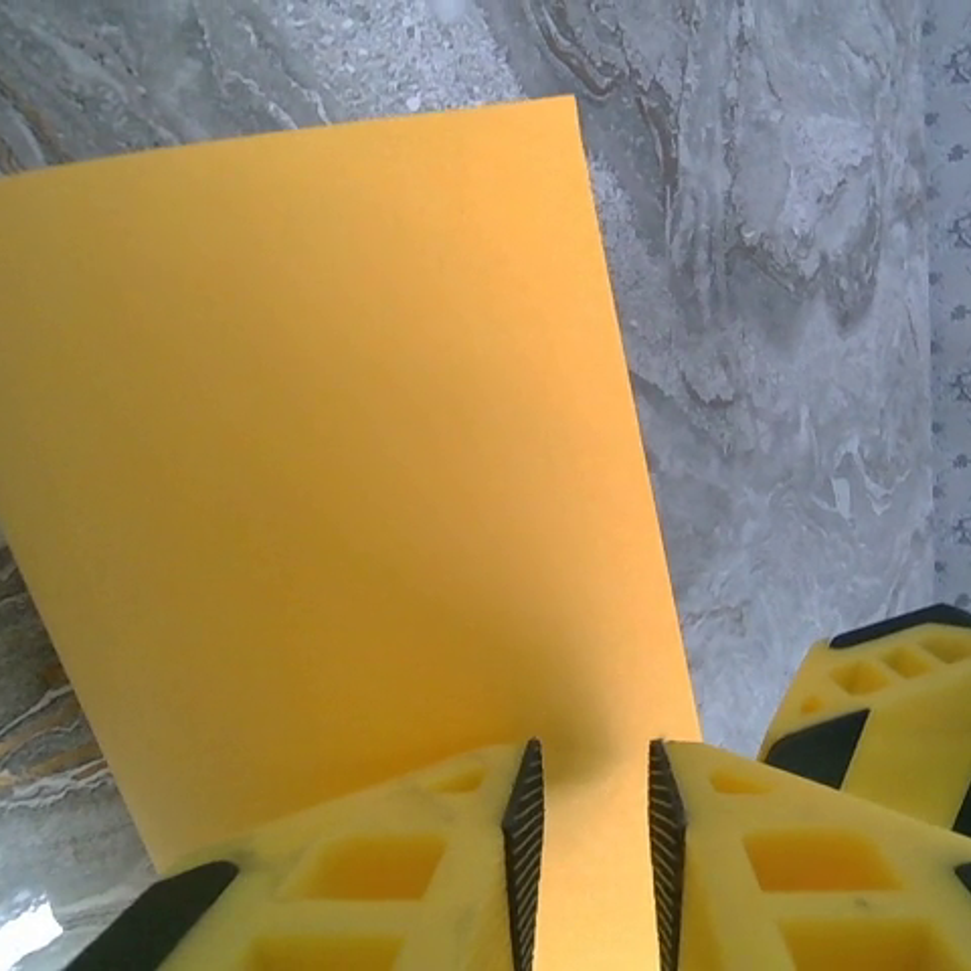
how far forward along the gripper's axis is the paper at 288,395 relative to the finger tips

0.6 cm

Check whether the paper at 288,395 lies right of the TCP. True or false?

false

